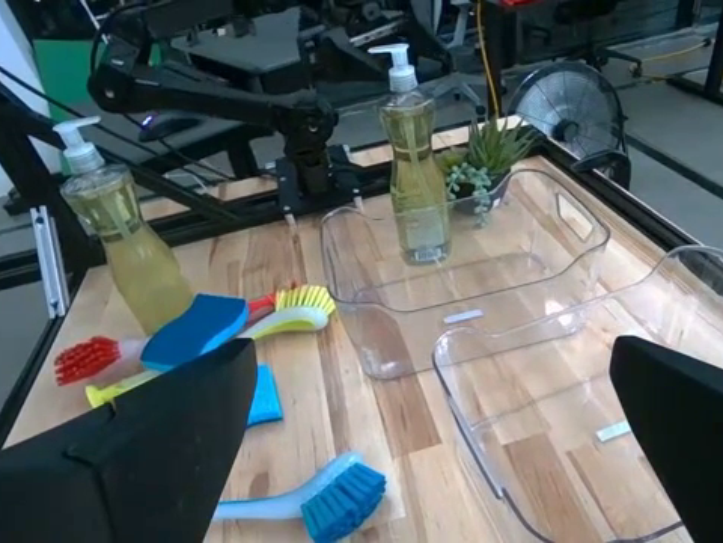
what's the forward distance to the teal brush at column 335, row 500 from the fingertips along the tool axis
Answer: About 6.7 in.
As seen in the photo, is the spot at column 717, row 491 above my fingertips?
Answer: No.
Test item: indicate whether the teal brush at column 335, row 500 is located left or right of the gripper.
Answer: Left.
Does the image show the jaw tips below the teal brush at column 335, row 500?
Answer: No.
